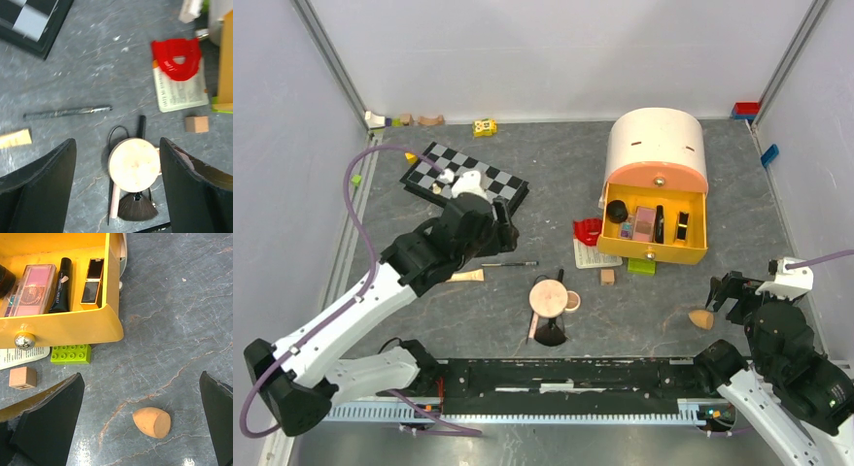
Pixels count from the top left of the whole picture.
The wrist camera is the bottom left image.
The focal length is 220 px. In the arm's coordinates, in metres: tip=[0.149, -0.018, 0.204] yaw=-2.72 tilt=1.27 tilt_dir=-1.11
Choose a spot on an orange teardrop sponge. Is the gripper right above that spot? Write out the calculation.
Orange teardrop sponge: at (152, 422)
Going straight down, the gripper lands at: (158, 409)
Gap right in the picture ~ -0.008 m
Gap up in the picture ~ -0.017 m
Picture right, in the arm's axes = (cos(yaw), sin(yaw)) = (cos(-2.72), sin(-2.72)) = (-0.912, -0.409)
Picture up, in the arm's axes = (-sin(yaw), cos(yaw)) = (0.409, -0.912)
Move = gap right * picture right + gap up * picture up = -0.008 * (-0.912, -0.409) + (-0.017) * (0.409, -0.912) = (0.000, 0.019) m
Target = tip + move = (0.149, -0.018) + (0.000, 0.019) = (0.149, 0.001) m
Length of the move = sqrt(0.000**2 + 0.019**2) = 0.019 m
Lined up (within 0.02 m)? 0.019 < 0.02, so yes
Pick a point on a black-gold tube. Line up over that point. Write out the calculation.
Black-gold tube: at (93, 287)
Going straight down, the gripper lands at: (158, 409)
Gap right in the picture ~ -0.077 m
Gap up in the picture ~ 0.149 m
Picture right, in the arm's axes = (cos(yaw), sin(yaw)) = (cos(-2.72), sin(-2.72)) = (-0.912, -0.409)
Picture up, in the arm's axes = (-sin(yaw), cos(yaw)) = (0.409, -0.912)
Move = gap right * picture right + gap up * picture up = -0.077 * (-0.912, -0.409) + 0.149 * (0.409, -0.912) = (0.131, -0.104) m
Target = tip + move = (0.149, -0.018) + (0.131, -0.104) = (0.280, -0.122) m
Length of the move = sqrt(0.131**2 + (-0.104)**2) = 0.167 m
Lined up to begin with (within 0.02 m)? 0.167 >= 0.02, so no
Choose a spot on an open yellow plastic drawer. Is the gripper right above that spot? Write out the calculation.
Open yellow plastic drawer: at (32, 328)
Going straight down, the gripper lands at: (158, 409)
Gap right in the picture ~ -0.132 m
Gap up in the picture ~ 0.077 m
Picture right, in the arm's axes = (cos(yaw), sin(yaw)) = (cos(-2.72), sin(-2.72)) = (-0.912, -0.409)
Picture up, in the arm's axes = (-sin(yaw), cos(yaw)) = (0.409, -0.912)
Move = gap right * picture right + gap up * picture up = -0.132 * (-0.912, -0.409) + 0.077 * (0.409, -0.912) = (0.152, -0.016) m
Target = tip + move = (0.149, -0.018) + (0.152, -0.016) = (0.301, -0.034) m
Length of the move = sqrt(0.152**2 + (-0.016)**2) = 0.153 m
Lined up (within 0.02 m)? 0.153 >= 0.02, so no
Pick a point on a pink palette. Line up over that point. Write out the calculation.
Pink palette: at (31, 288)
Going straight down, the gripper lands at: (158, 409)
Gap right in the picture ~ -0.168 m
Gap up in the picture ~ 0.158 m
Picture right, in the arm's axes = (cos(yaw), sin(yaw)) = (cos(-2.72), sin(-2.72)) = (-0.912, -0.409)
Picture up, in the arm's axes = (-sin(yaw), cos(yaw)) = (0.409, -0.912)
Move = gap right * picture right + gap up * picture up = -0.168 * (-0.912, -0.409) + 0.158 * (0.409, -0.912) = (0.218, -0.075) m
Target = tip + move = (0.149, -0.018) + (0.218, -0.075) = (0.367, -0.093) m
Length of the move = sqrt(0.218**2 + (-0.075)**2) = 0.231 m
Lined up to begin with (within 0.02 m)? 0.231 >= 0.02, so no
